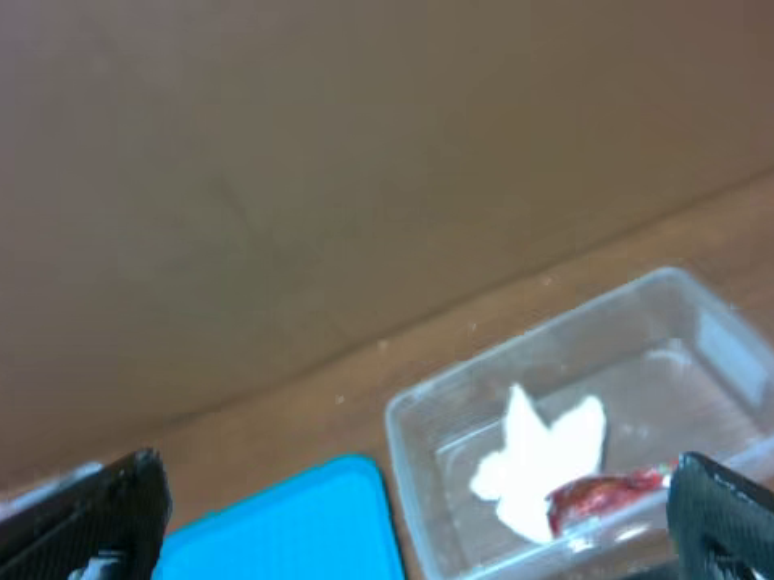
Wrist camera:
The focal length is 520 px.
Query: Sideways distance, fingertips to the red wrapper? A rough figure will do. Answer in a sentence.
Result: Relative to the jaws, the side-to-side position of the red wrapper is 15 cm right.
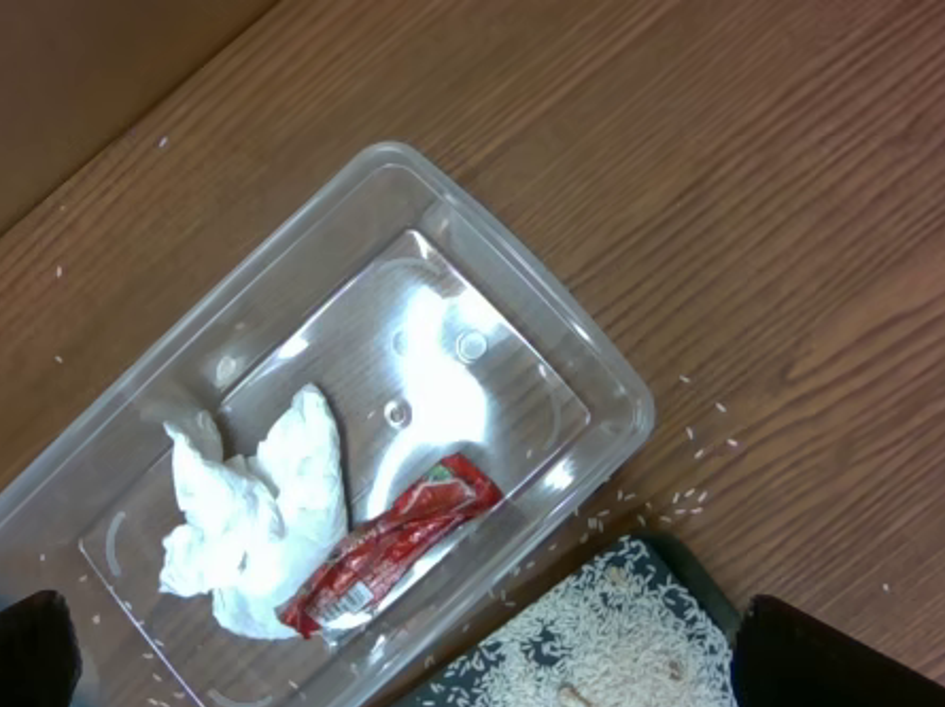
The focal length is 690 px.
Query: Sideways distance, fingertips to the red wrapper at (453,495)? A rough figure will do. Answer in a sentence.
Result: Relative to the jaws, the side-to-side position of the red wrapper is 3 cm right.
